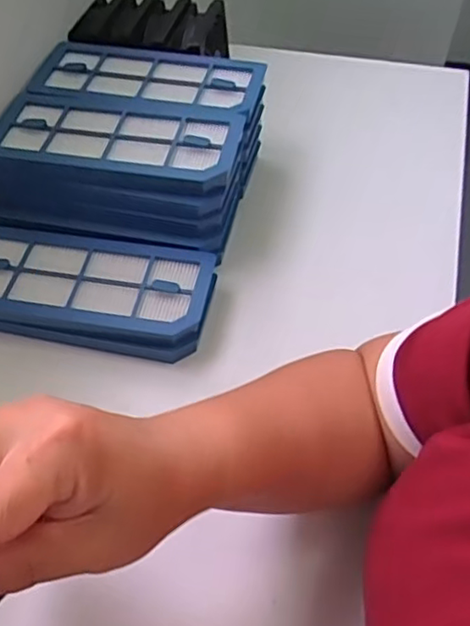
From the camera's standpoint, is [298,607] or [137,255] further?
[137,255]

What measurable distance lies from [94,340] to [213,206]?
0.144m

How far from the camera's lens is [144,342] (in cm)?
47.1

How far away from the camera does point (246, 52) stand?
78.1 cm

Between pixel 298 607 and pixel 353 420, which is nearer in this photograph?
pixel 353 420

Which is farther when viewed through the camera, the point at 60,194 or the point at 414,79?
the point at 414,79

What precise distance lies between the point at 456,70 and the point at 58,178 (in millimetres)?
487

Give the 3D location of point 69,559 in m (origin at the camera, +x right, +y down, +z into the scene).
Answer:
(-0.057, 0.086, 0.209)

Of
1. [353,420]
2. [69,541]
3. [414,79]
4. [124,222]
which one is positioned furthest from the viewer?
[414,79]

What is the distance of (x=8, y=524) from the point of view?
18.7 centimetres

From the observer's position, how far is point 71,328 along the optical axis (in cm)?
47.7

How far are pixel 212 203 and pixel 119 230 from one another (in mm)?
88

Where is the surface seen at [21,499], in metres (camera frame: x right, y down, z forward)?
(-0.067, 0.059, 0.189)

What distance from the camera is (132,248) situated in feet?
1.679

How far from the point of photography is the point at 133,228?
52.4 cm

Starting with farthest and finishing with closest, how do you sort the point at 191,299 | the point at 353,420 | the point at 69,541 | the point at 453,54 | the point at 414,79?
1. the point at 453,54
2. the point at 414,79
3. the point at 191,299
4. the point at 353,420
5. the point at 69,541

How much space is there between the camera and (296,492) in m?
0.321

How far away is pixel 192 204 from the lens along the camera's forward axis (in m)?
0.490

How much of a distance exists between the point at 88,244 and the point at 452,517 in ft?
1.192

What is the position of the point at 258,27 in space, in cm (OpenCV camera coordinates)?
(2.7, -33.6, 73.7)

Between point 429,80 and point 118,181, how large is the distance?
44.4 cm

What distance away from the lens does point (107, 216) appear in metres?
0.522

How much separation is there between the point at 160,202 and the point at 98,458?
0.324 meters
